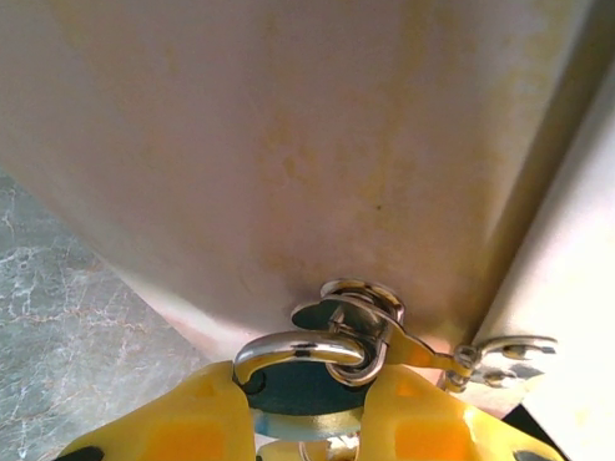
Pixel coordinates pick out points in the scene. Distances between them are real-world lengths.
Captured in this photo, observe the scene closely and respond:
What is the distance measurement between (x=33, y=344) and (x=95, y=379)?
4.2 centimetres

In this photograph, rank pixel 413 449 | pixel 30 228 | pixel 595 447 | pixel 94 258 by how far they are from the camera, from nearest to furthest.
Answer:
1. pixel 413 449
2. pixel 30 228
3. pixel 94 258
4. pixel 595 447

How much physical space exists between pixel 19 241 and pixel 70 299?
0.111ft

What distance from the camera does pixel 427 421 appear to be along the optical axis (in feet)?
0.23

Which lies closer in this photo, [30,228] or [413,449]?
[413,449]

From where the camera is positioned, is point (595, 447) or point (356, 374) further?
point (595, 447)

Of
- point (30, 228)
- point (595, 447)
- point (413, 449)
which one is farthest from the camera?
point (595, 447)

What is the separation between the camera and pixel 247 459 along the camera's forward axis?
0.208 ft

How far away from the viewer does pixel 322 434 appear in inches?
2.69

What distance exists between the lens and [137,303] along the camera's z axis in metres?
0.20

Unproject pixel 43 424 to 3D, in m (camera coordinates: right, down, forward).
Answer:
(-0.097, 0.071, 0.179)

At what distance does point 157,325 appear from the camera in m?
0.22

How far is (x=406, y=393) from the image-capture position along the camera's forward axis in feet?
0.26

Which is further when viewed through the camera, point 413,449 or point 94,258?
point 94,258

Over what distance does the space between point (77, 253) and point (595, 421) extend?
64.4cm

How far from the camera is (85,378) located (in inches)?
7.45

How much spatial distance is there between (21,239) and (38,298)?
24 mm

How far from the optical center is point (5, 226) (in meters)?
0.13

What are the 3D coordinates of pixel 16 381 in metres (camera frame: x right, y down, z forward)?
(-0.095, 0.050, 0.160)

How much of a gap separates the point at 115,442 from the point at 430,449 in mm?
42

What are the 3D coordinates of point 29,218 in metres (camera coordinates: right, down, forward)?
(-0.079, -0.003, 0.138)

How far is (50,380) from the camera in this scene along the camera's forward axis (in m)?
0.17
